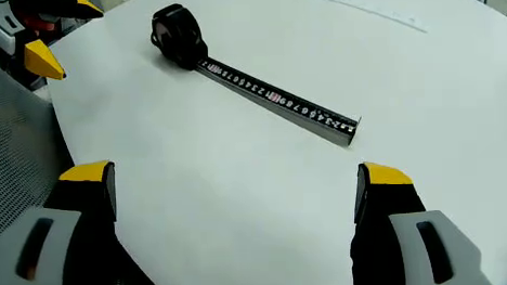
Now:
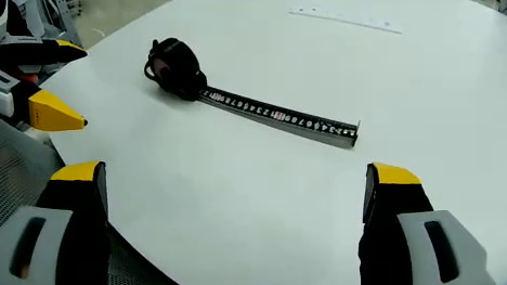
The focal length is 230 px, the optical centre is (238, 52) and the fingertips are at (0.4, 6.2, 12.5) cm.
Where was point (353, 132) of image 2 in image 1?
[351, 128]
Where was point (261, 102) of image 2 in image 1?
[258, 80]
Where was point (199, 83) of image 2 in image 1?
[199, 53]
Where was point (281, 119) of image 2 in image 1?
[275, 101]
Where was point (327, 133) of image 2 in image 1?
[323, 125]
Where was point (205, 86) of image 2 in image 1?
[205, 56]
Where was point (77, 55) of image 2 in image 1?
[93, 15]
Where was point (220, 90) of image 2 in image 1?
[219, 62]
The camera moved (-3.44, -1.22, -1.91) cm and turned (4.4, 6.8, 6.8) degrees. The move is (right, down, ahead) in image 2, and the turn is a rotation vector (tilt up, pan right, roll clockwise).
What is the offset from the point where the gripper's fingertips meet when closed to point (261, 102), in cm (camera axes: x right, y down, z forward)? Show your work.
Match in image 1: (258, 80)
Lens distortion: small
Corrected for the turn = (258, 80) rotated by (-4.4, -6.8, -6.8) degrees = (235, 97)
Parallax in x = 235 − 261 = -26 px
Pixels from centre = 235 − 238 = -3 px
Depth = (focal length × move right − pixels from centre × move ahead) ÷ parallax = (230 × (-3.44) − (-3) × (-1.91)) ÷ (-26) = (-791.2 − 5.73) ÷ (-26) = -796.93 ÷ (-26) = 30.7 cm
Right of the camera = (x − centre x) × depth ÷ focal length = (261 − 238) × 30.7 ÷ 230 = 3.1 cm
Down from the camera = (y − centre y) × depth ÷ focal length = (102 − 52) × 30.7 ÷ 230 = 6.7 cm
Offset = (right, down, depth) − fingertips = (3.1, 6.7, 30.7) − (0.4, 6.2, 12.5) = (2.7, 0.5, 18.2) cm
Between the fingers? no
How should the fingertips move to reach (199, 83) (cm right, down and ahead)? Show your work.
Match in image 1: (199, 53)
Lens distortion: small
Corrected for the turn = (199, 53) rotated by (-4.4, -6.8, -6.8) degrees = (172, 77)
Parallax in x = 172 − 199 = -27 px
Pixels from centre = 172 − 238 = -66 px
Depth = (focal length × move right − pixels from centre × move ahead) ÷ parallax = (230 × (-3.44) − (-66) × (-1.91)) ÷ (-27) = (-791.2 − 126.06) ÷ (-27) = -917.26 ÷ (-27) = 34.0 cm
Right of the camera = (x − centre x) × depth ÷ focal length = (199 − 238) × 34.0 ÷ 230 = -5.8 cm
Down from the camera = (y − centre y) × depth ÷ focal length = (83 − 52) × 34.0 ÷ 230 = 4.6 cm
Offset = (right, down, depth) − fingertips = (-5.8, 4.6, 34.0) − (0.4, 6.2, 12.5) = (-6.2, -1.6, 21.5) cm
Between the fingers? no
